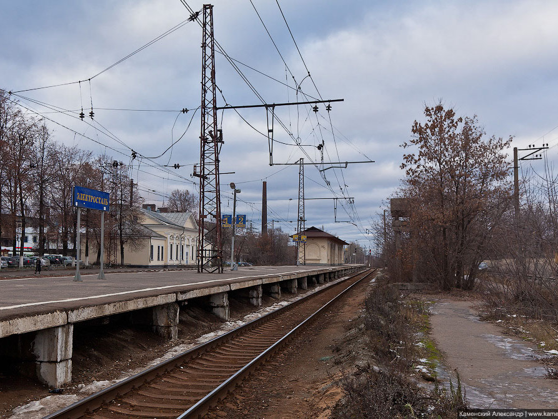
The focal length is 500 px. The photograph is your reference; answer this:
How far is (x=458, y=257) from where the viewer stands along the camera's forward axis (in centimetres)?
2259

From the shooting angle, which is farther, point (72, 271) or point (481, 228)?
point (72, 271)

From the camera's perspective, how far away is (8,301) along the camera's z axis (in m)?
8.62

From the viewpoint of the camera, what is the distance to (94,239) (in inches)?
2004

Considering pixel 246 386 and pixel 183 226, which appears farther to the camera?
pixel 183 226

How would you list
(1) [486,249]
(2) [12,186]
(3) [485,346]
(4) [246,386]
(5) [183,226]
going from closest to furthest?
(4) [246,386] < (3) [485,346] < (1) [486,249] < (2) [12,186] < (5) [183,226]

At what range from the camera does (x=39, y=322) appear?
6855 millimetres

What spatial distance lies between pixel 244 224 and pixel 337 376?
22.3 metres

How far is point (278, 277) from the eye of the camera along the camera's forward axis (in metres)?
22.4

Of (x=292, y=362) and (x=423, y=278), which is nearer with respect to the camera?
(x=292, y=362)

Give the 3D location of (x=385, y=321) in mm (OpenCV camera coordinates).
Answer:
(2472, 2599, 11691)

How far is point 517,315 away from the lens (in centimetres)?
1345

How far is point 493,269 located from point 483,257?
686 centimetres

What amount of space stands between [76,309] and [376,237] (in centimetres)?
3602

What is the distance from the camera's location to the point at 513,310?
551 inches

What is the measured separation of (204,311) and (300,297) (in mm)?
10007

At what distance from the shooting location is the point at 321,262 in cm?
6629

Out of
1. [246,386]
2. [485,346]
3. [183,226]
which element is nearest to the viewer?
[246,386]

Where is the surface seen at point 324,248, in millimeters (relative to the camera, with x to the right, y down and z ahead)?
(6020, 5169, 66173)

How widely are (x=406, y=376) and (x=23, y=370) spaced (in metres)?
5.67

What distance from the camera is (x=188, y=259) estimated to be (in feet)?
221

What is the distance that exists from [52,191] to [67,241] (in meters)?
5.18

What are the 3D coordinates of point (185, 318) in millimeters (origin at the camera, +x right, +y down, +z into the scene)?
(-2554, 2970, 13526)
